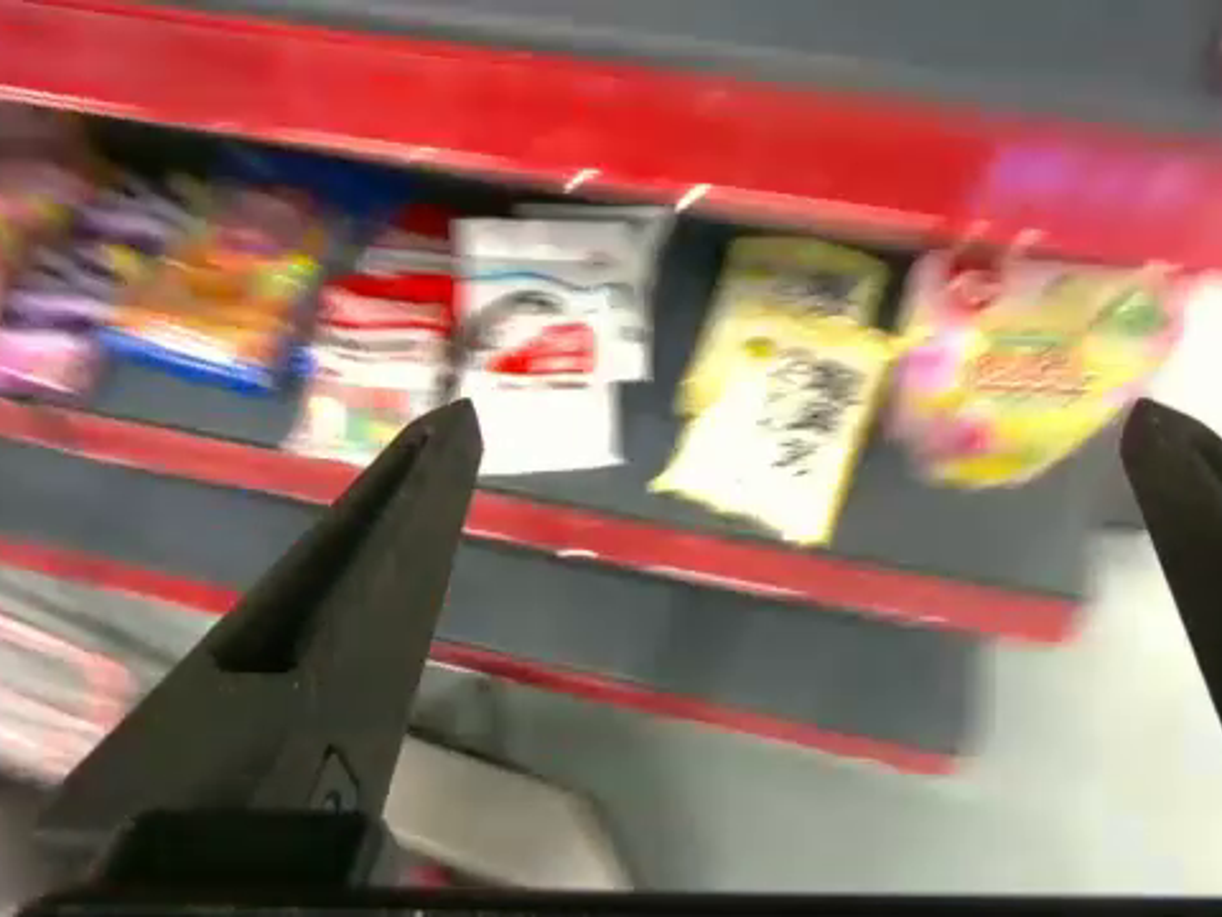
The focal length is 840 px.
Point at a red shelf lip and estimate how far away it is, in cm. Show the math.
Position in the image: (884, 166)
Edges: (724, 210), (741, 82)
Size in pixels = sqrt((741 - 724)^2 + (210 - 82)^2) = 129 px
True size ≈ 4.2 cm
Depth = focal length * true size / size in pixels = 840 * 4.2 / 129 = 27.3 cm
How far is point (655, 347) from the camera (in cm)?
71.8
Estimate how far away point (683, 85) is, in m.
0.265
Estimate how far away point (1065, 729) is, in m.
1.038
